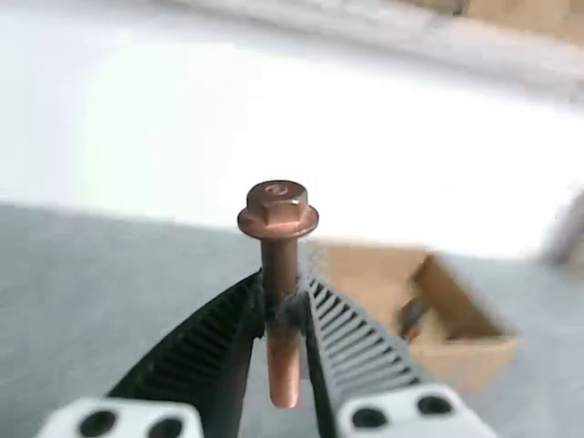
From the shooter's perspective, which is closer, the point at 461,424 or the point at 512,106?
the point at 461,424

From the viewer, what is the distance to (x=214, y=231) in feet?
1.61

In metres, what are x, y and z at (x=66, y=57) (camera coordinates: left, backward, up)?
(0.215, -0.393, 0.154)

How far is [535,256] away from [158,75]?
0.58 meters

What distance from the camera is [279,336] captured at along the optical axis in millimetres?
123

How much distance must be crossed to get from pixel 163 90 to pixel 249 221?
0.37 meters

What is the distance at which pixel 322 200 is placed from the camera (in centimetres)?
52.9

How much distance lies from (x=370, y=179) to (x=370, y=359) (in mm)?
452

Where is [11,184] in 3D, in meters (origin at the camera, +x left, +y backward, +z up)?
(0.302, -0.443, 0.037)

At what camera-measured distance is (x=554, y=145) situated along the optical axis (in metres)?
0.55

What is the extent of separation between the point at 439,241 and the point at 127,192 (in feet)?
1.38

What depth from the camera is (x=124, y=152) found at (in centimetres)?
45.0

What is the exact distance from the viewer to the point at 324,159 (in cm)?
50.1

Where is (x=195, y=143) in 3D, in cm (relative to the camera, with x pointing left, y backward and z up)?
(10.8, -46.0, 8.5)

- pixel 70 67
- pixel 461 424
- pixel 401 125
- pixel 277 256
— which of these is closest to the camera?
pixel 461 424

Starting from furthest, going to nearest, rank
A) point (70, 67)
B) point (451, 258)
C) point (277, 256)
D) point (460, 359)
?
point (451, 258), point (70, 67), point (460, 359), point (277, 256)

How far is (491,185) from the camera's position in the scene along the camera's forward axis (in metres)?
0.56

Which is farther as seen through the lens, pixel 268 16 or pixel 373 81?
pixel 373 81

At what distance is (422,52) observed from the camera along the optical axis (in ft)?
1.51

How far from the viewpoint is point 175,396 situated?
0.262 feet

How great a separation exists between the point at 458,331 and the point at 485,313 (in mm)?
35

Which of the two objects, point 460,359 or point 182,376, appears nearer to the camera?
point 182,376

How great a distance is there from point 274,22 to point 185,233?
0.802 feet
